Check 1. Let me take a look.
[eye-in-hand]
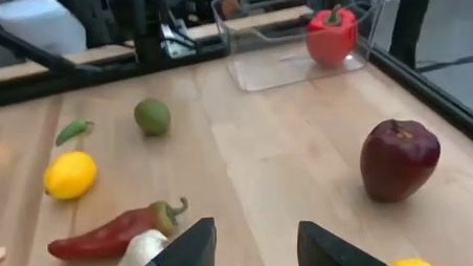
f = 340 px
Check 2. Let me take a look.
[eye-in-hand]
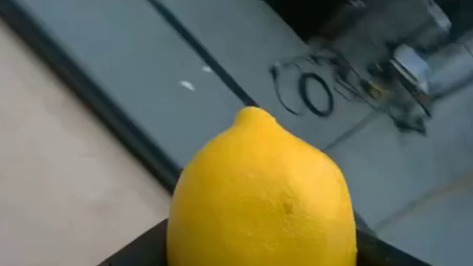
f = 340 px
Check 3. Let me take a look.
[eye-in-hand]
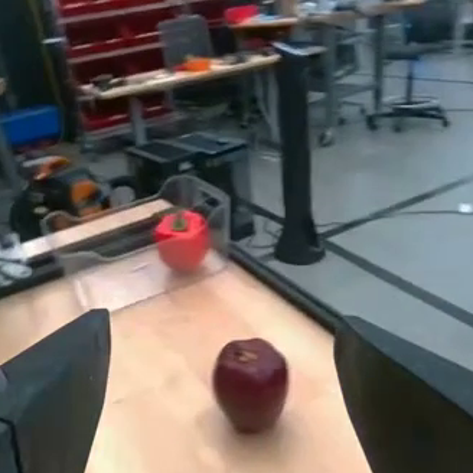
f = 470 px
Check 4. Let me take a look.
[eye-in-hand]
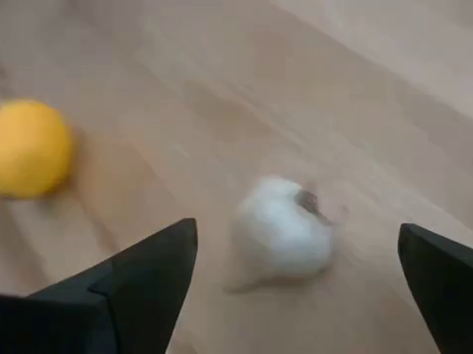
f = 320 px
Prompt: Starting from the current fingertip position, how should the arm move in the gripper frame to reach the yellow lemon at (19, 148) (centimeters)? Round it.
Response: Left by 16 centimeters, then up by 1 centimeter, then forward by 9 centimeters.

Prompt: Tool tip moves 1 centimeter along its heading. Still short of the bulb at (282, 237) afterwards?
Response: Yes.

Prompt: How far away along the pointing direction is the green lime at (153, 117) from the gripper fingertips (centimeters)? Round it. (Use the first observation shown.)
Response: About 38 centimeters.

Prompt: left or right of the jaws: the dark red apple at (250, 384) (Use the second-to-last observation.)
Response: Right.

